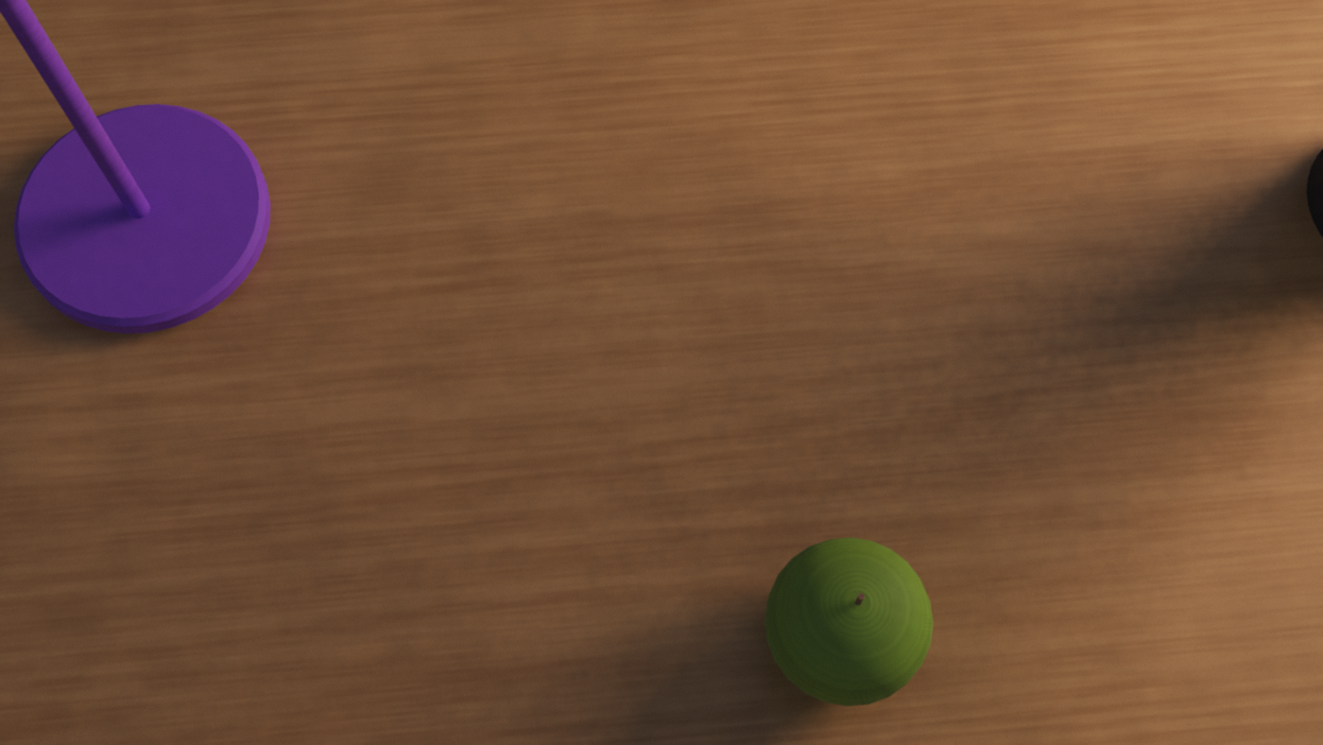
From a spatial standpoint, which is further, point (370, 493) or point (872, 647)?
point (370, 493)

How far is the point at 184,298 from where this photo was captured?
738mm

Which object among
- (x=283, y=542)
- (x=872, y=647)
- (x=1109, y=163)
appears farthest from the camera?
(x=1109, y=163)

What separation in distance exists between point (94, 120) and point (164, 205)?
3.26 inches

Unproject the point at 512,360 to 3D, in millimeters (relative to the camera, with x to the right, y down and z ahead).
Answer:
(-69, -6, 743)

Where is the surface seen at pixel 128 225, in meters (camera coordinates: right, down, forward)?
(-0.252, -0.069, 0.751)

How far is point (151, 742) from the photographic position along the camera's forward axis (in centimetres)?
67.5

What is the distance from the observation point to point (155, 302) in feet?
2.417

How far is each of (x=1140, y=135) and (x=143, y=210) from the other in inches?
19.14

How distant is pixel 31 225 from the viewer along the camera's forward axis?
751 millimetres

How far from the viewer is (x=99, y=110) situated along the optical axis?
2.595ft

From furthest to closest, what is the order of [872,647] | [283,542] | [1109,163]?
1. [1109,163]
2. [283,542]
3. [872,647]

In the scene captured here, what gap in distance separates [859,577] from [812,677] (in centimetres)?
4.5

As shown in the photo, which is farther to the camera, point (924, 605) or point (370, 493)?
point (370, 493)

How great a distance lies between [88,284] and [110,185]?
0.052m

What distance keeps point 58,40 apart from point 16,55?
0.071 feet

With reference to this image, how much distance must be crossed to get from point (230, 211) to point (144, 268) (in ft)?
0.157

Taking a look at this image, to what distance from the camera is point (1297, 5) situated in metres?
0.823

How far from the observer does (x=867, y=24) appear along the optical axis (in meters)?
0.815

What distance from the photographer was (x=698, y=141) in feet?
2.586

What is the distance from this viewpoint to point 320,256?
762 millimetres

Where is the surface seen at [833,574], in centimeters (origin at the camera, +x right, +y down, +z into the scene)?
(7.0, 8.2, 64.3)

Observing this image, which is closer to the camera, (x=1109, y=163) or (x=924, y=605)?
(x=924, y=605)
